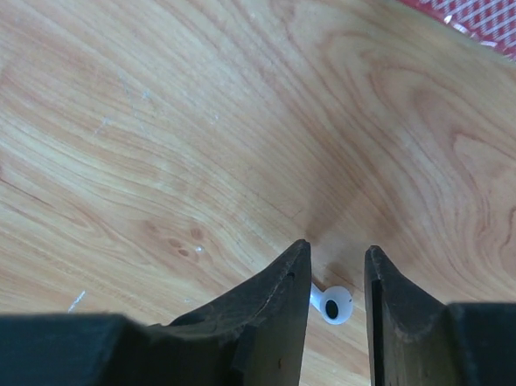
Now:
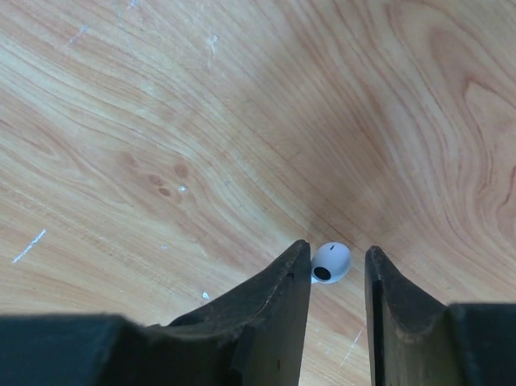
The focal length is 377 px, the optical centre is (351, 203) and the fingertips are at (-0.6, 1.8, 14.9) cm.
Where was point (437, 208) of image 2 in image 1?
[438, 252]
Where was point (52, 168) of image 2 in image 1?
[87, 238]
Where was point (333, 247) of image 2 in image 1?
[338, 290]
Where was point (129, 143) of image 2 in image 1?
[149, 213]
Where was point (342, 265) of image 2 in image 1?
[347, 305]
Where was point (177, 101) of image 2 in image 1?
[188, 174]
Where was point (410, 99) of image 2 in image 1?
[401, 155]
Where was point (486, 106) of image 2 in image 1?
[476, 155]
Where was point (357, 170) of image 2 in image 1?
[356, 222]
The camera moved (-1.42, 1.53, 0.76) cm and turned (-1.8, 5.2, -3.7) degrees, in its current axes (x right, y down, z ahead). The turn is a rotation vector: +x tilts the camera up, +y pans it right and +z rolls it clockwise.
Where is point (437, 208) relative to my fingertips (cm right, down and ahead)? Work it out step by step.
In image 1: (438, 252)
Lens distortion: small
Corrected for the turn = (438, 252) rotated by (1.8, -5.2, 3.7) degrees = (399, 244)
Parallax in x = 399 - 437 = -38 px
Pixels from centre = 399 - 351 = 48 px
Depth = (focal length * move right - pixels from centre * move ahead) / parallax = (377 * (-1.42) - 48 * 0.76) / (-38) = (-535.34 - 36.48) / (-38) = -571.82 / (-38) = 15.0 cm
Right of the camera = (x - centre x) * depth / focal length = (437 - 351) * 15.0 / 377 = 3.4 cm
Down from the camera = (y - centre y) * depth / focal length = (208 - 203) * 15.0 / 377 = 0.2 cm
Offset = (right, down, depth) - fingertips = (3.4, 0.2, 15.0) - (-0.6, 1.8, 14.9) = (4.0, -1.6, 0.1) cm
Is that point where the fingertips would close? maybe
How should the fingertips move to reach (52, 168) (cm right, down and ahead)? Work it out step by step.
In image 1: (87, 238)
Lens distortion: small
Corrected for the turn = (87, 238) rotated by (1.8, -5.2, 3.7) degrees = (31, 209)
Parallax in y = 209 - 168 = 41 px
Pixels from centre = 209 - 203 = 6 px
Depth = (focal length * move down - pixels from centre * move ahead) / parallax = (377 * 1.53 - 6 * 0.76) / 41 = (576.81 - 4.56) / 41 = 572.25 / 41 = 14.0 cm
Right of the camera = (x - centre x) * depth / focal length = (52 - 351) * 14.0 / 377 = -11.1 cm
Down from the camera = (y - centre y) * depth / focal length = (168 - 203) * 14.0 / 377 = -1.3 cm
Offset = (right, down, depth) - fingertips = (-11.1, -1.3, 14.0) - (-0.6, 1.8, 14.9) = (-10.5, -3.1, -0.9) cm
Is that point where the fingertips would close? no
